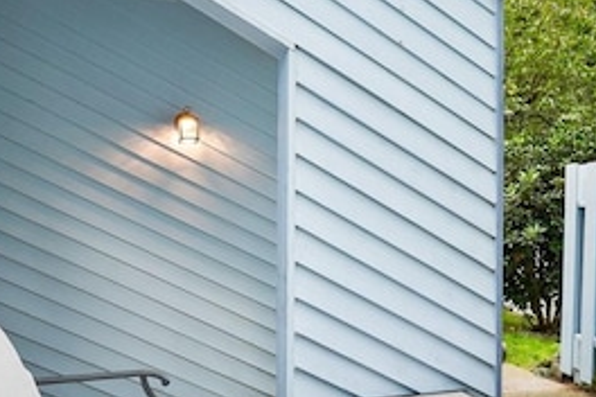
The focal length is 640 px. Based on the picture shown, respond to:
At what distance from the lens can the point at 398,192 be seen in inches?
110

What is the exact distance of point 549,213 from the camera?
20.6ft

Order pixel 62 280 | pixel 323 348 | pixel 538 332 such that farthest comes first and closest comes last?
pixel 538 332 → pixel 62 280 → pixel 323 348

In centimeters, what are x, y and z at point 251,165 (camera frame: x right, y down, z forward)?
(-28, -22, 451)

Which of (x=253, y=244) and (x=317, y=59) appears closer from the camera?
(x=317, y=59)

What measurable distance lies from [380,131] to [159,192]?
2043mm

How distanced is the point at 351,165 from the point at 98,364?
242cm

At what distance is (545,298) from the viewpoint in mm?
6589

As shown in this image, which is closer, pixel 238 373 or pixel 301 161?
pixel 301 161

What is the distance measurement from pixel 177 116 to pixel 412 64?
2029mm

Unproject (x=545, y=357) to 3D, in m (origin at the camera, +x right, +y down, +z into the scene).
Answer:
(2.25, 1.45, 5.51)

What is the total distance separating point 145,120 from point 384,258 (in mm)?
2234

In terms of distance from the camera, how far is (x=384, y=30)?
9.21ft

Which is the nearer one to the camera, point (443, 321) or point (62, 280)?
point (443, 321)

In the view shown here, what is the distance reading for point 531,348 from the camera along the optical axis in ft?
19.3

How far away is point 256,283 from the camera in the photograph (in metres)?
4.49

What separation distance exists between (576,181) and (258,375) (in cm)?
278

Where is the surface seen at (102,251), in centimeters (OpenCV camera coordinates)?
(-119, 34, 431)

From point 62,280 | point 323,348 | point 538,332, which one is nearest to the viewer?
point 323,348

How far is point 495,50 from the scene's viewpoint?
9.64 feet

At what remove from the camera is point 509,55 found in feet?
25.7

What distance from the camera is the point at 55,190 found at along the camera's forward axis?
4274 mm

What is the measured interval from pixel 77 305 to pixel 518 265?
438cm
